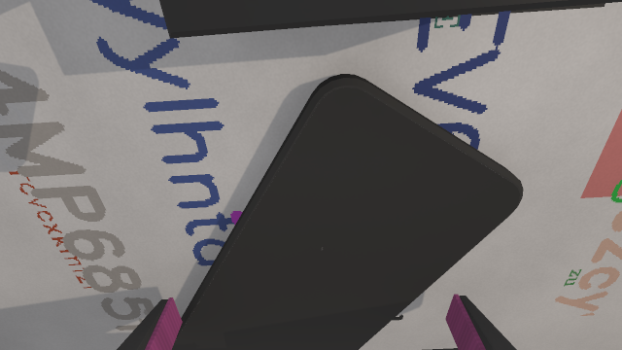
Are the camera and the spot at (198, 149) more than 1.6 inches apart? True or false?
True.
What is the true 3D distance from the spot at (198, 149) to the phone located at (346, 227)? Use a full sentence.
The segment joining the spot at (198, 149) and the phone located at (346, 227) has a length of 2 inches.
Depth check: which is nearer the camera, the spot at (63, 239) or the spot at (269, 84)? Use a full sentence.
In this photo, of the spot at (63, 239) and the spot at (269, 84), the one closer to the camera is the spot at (269, 84).
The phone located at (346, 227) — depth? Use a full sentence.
The camera sees the phone located at (346, 227) at a depth of 4 inches.
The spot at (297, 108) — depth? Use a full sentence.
The camera sees the spot at (297, 108) at a depth of 3 inches.
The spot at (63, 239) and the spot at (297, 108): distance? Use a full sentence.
The segment joining the spot at (63, 239) and the spot at (297, 108) has a length of 4 inches.
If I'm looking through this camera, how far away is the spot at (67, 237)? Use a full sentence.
In camera coordinates, the spot at (67, 237) has a depth of 4 inches.
